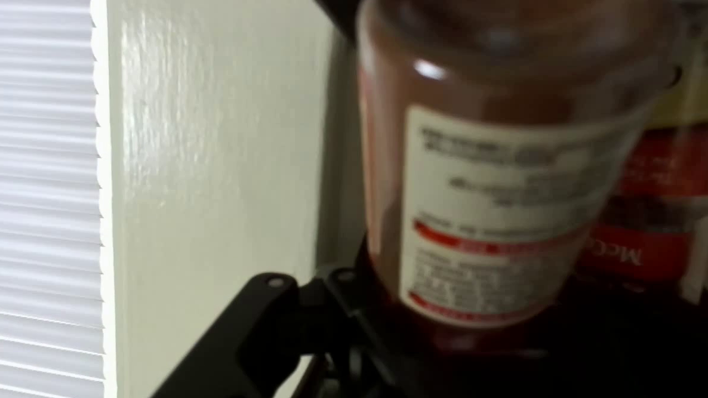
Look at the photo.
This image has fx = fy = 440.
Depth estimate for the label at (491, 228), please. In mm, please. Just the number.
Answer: 86
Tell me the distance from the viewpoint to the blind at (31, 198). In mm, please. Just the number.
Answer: 304
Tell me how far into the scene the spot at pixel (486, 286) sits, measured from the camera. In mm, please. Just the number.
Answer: 95
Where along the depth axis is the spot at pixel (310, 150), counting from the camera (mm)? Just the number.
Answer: 163
